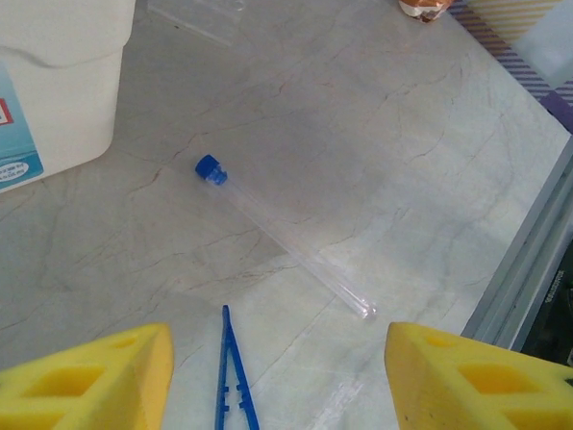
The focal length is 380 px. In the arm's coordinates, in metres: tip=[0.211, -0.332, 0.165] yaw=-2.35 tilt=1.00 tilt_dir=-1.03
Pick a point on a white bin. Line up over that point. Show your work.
White bin: pixel (50, 46)
Where the gripper would land: (187, 379)
Gap right in the picture ≈ -0.080 m
Gap up in the picture ≈ 0.104 m
Picture right, in the arm's axes = (cos(yaw), sin(yaw)) = (cos(-2.35), sin(-2.35)) = (-0.703, -0.711)
Picture up, in the arm's axes = (-sin(yaw), cos(yaw)) = (0.711, -0.703)
Move = gap right × picture right + gap up × picture up = -0.080 × (-0.703, -0.711) + 0.104 × (0.711, -0.703) = (0.130, -0.016) m
New position = tip + move = (0.211, -0.332) + (0.130, -0.016) = (0.341, -0.348) m
Distance to move = √(0.130² + (-0.016)²) = 0.131 m
Lined up before the move (within 0.02 m)? 0.131 ≥ 0.02, so no
